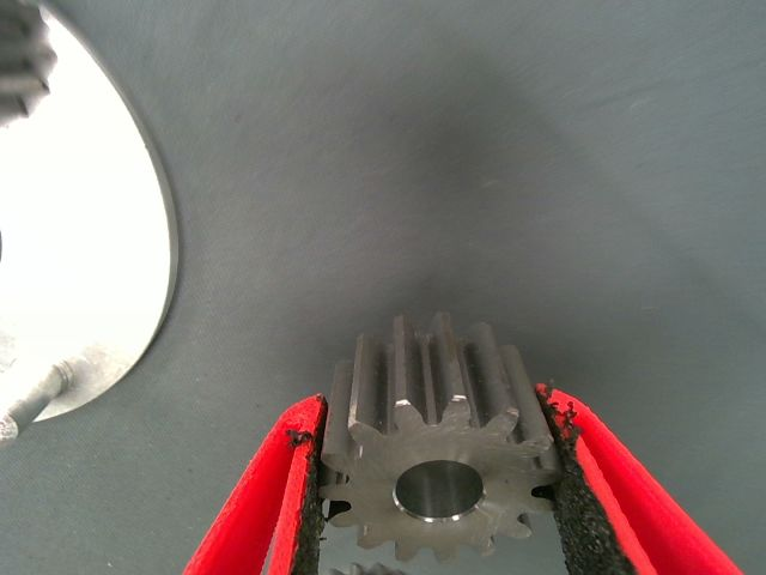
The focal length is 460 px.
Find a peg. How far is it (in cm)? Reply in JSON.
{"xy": [37, 395], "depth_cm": 13.3}
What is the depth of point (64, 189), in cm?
12.0
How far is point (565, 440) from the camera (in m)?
0.078
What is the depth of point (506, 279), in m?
0.153
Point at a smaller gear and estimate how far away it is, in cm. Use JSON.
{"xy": [437, 467], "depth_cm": 8.3}
